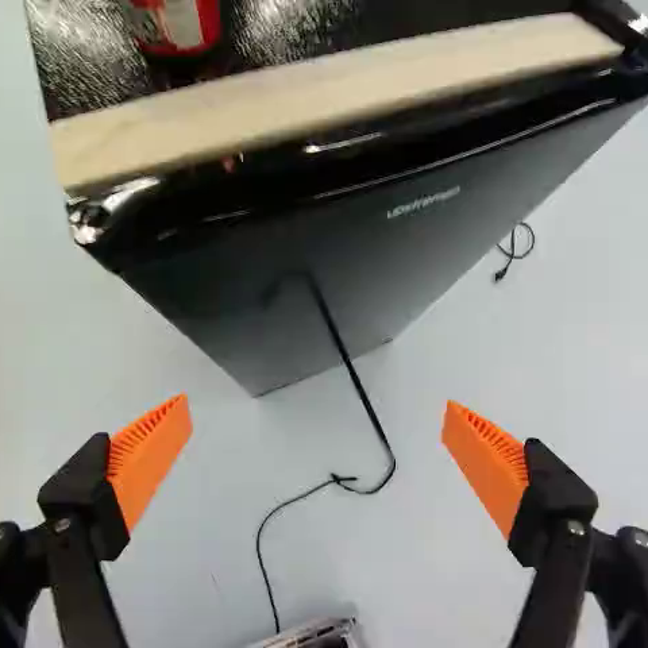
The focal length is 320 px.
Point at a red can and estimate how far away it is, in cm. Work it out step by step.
Location: (169, 27)
Endpoints: (131, 28), (220, 28)
Span in the image = 220 − 131 = 89 px
Real span ≈ 6.1 cm
Depth = focal length × real span ÷ span in the image = 320 × 6.1 ÷ 89 = 21.9 cm
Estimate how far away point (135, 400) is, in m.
0.869
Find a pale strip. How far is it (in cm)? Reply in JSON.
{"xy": [266, 107], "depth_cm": 21.2}
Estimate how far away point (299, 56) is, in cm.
22.9
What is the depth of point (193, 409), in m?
0.884
